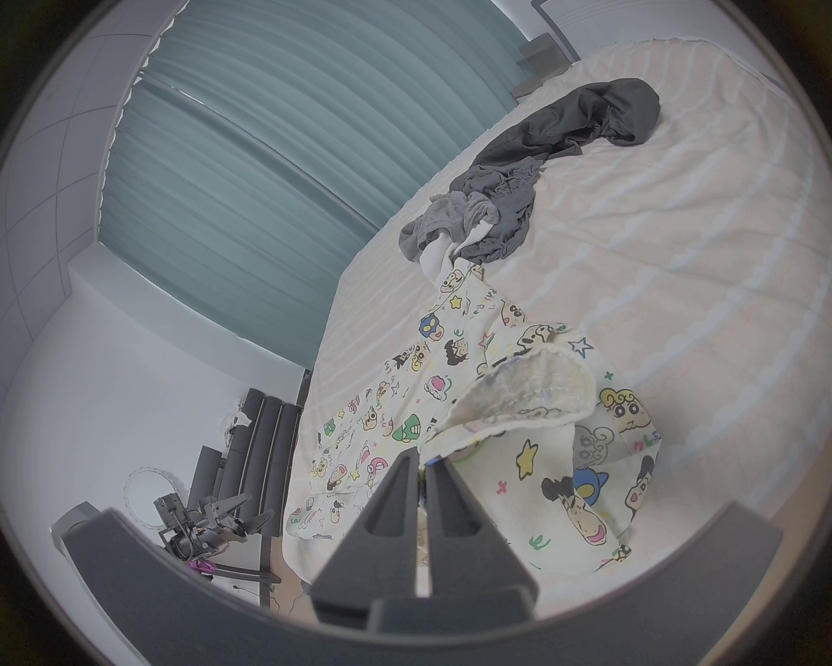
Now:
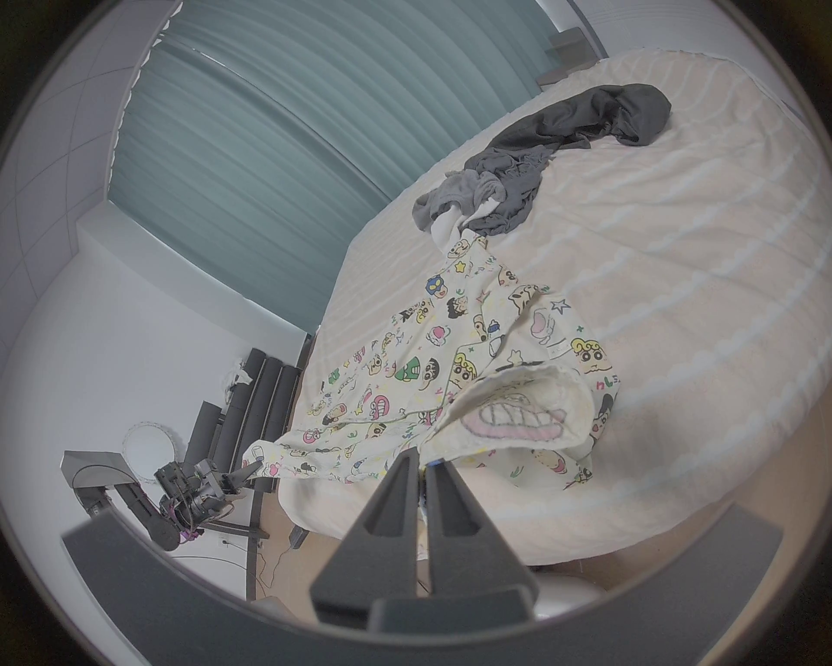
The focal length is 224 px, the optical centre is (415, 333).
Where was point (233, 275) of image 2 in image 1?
[226, 315]
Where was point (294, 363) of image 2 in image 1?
[293, 401]
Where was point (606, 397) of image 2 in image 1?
[646, 459]
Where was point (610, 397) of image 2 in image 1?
[650, 459]
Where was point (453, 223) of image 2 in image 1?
[444, 252]
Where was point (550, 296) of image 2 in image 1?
[567, 335]
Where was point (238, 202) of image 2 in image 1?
[226, 242]
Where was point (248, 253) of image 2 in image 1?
[239, 292]
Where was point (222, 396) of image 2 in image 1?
[222, 439]
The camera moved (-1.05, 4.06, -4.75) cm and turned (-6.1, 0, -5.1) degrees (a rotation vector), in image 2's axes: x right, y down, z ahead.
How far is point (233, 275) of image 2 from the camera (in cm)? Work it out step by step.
Match in image 1: (226, 315)
Lens distortion: too large to triangulate
Depth by eye: about 171.9 cm
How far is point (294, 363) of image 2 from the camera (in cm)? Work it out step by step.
Match in image 1: (293, 401)
Lens distortion: too large to triangulate
Depth by eye: about 209.5 cm
